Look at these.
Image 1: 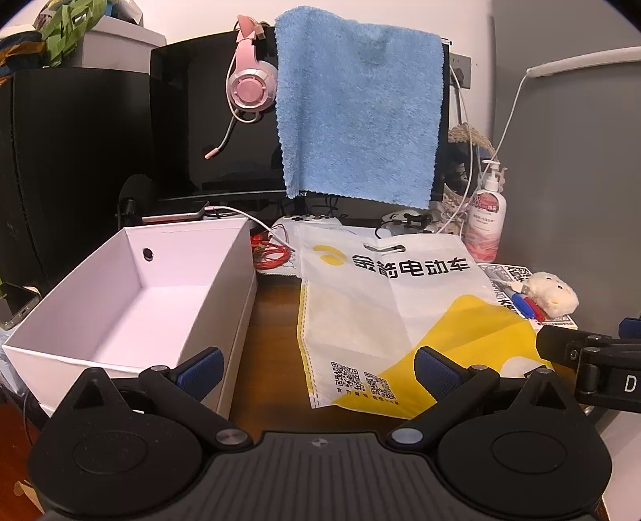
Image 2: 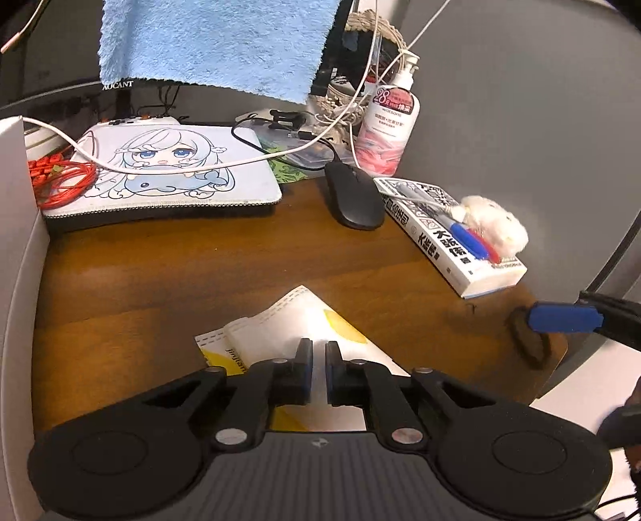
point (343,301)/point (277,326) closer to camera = point (277,326)
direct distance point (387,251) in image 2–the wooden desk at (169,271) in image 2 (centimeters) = 20
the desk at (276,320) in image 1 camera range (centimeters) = 39
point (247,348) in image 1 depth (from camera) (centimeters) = 34
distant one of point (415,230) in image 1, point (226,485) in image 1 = point (415,230) in image 1
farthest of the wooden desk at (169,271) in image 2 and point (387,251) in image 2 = point (387,251) in image 2
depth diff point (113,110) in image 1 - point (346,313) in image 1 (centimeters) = 6
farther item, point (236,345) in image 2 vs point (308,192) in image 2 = point (308,192) in image 2
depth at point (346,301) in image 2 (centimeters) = 22
